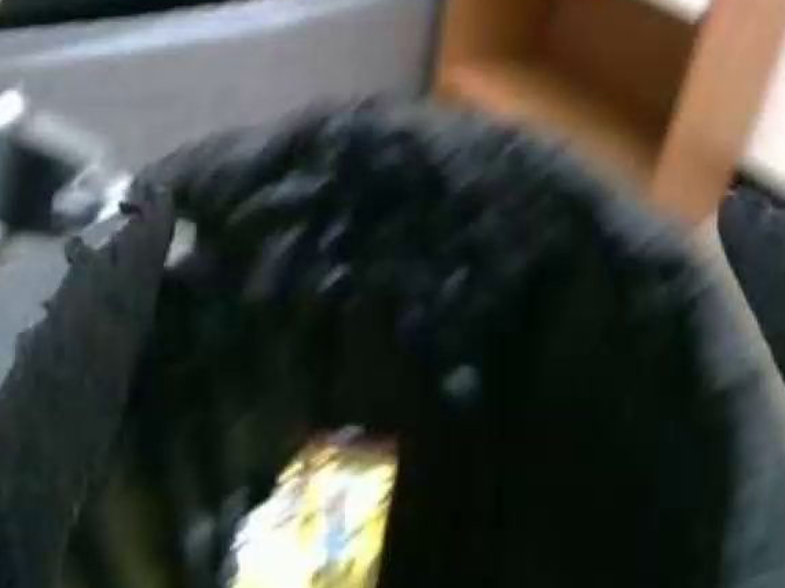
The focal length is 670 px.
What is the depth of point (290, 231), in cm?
29.7
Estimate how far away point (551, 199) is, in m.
0.257
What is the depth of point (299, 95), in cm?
89.6
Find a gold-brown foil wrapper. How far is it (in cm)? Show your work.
Location: (305, 557)
Endpoints: (236, 532), (380, 555)
Size in pixels = √((380 − 236)² + (555 − 532)²) = 146 px
True size ≈ 6.9 cm
Depth = focal length × true size / size in pixels = 670 × 6.9 / 146 = 31.7 cm
